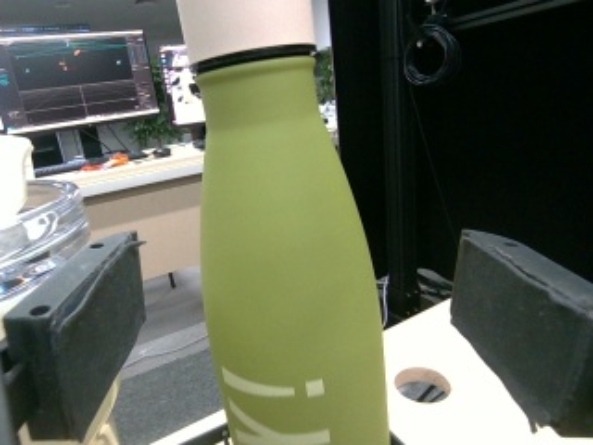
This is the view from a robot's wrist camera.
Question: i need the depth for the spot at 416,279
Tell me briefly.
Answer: The spot at 416,279 sits about 4.9 ft away.

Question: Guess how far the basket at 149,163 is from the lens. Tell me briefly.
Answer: I can't spot any basket.

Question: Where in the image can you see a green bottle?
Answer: 288,269

